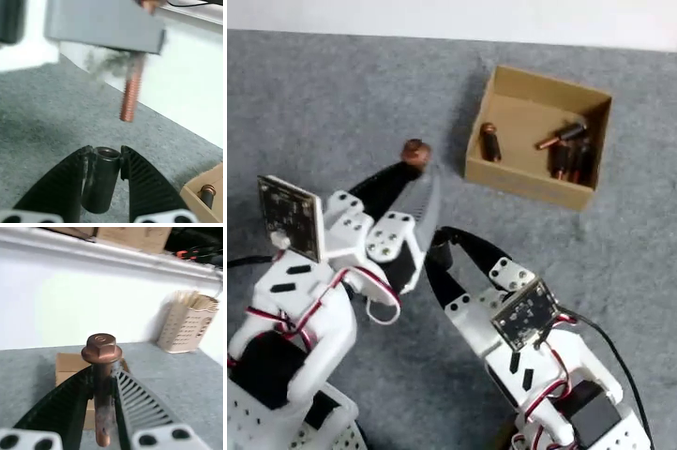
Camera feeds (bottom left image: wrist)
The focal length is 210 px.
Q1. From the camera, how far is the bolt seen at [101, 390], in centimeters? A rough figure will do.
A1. about 11 cm

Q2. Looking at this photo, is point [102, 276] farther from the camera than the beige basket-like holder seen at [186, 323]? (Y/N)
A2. N

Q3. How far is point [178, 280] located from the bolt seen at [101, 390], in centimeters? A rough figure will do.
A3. about 59 cm

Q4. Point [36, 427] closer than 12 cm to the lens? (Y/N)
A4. Y

